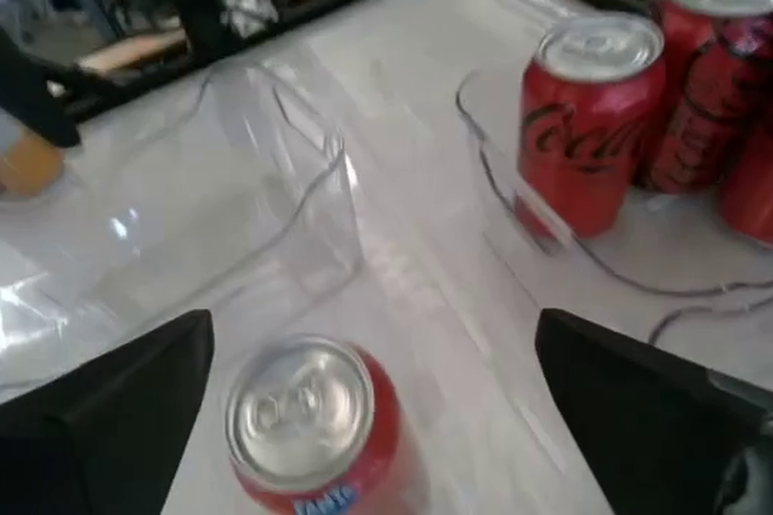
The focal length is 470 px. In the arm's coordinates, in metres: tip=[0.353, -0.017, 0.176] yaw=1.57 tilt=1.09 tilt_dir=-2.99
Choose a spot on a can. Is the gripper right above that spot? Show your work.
Can: pixel (304, 421)
Spot straight below the gripper: (452, 505)
Error right in the picture ≈ -0.038 m
Error up in the picture ≈ 0.002 m
Picture right, in the arm's axes = (cos(yaw), sin(yaw)) = (cos(1.57), sin(1.57)) = (0.001, 1.000)
Picture up, in the arm's axes = (-sin(yaw), cos(yaw)) = (-1.000, 0.001)
Move = error right × picture right + error up × picture up = -0.038 × (0.001, 1.000) + 0.002 × (-1.000, 0.001) = (-0.002, -0.038) m
New position = tip + move = (0.353, -0.017) + (-0.002, -0.038) = (0.351, -0.055) m
Length of the move = √((-0.002)² + (-0.038)²) = 0.038 m
Lined up (within 0.02 m)? 0.038 ≥ 0.02, so no
